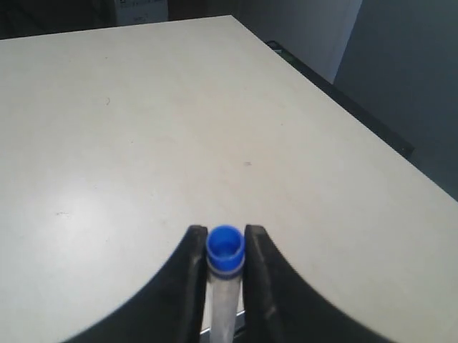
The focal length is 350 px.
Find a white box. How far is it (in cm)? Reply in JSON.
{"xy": [131, 12], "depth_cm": 128.6}
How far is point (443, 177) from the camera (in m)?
0.754
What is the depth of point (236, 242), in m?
0.111
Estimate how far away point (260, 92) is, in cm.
53.6
